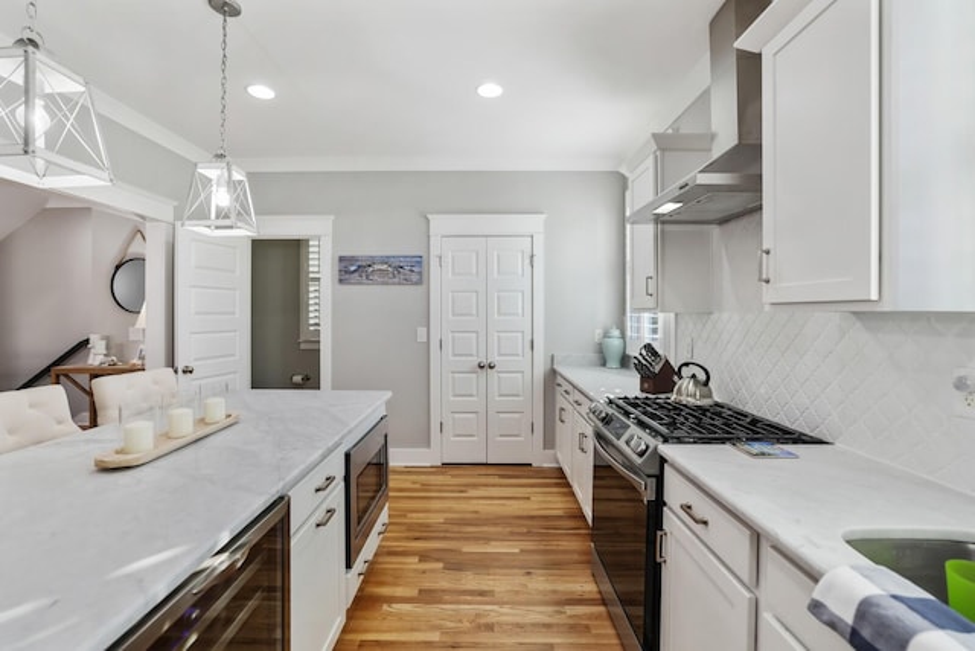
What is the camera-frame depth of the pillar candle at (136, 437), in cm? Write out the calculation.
Edges: (137, 420), (137, 454)
Actual size parallel to the image plane ~ 9.9 cm
Size in the image = 454 - 420 = 34 px
Focal length ~ 450 px
Distance from the camera = focal length * actual size / size in the image = 450 * 9.9 / 34 = 131.0 cm
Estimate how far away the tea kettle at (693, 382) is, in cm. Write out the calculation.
Edges: (693, 361), (693, 404)
Actual size parallel to the image plane ~ 22.0 cm
Size in the image = 404 - 361 = 43 px
Distance from the camera = focal length * actual size / size in the image = 450 * 22.0 / 43 = 230.2 cm
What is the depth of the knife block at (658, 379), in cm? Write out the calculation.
Edges: (639, 379), (675, 379)
Actual size parallel to the image plane ~ 21.7 cm
Size in the image = 675 - 639 = 36 px
Distance from the camera = focal length * actual size / size in the image = 450 * 21.7 / 36 = 271.2 cm
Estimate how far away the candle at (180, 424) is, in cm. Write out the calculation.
Edges: (180, 407), (180, 438)
Actual size parallel to the image plane ~ 10.4 cm
Size in the image = 438 - 407 = 31 px
Distance from the camera = focal length * actual size / size in the image = 450 * 10.4 / 31 = 151.0 cm
